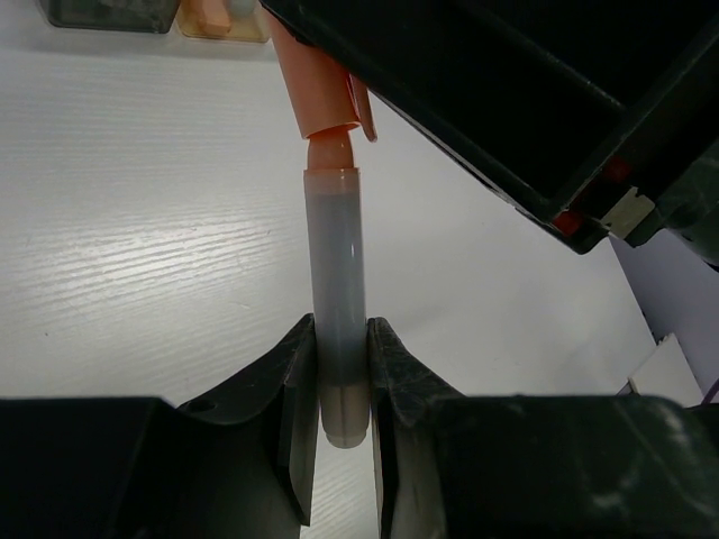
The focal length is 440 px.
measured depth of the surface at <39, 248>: 22 cm.
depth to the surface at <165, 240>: 26 cm.
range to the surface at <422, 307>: 37 cm.
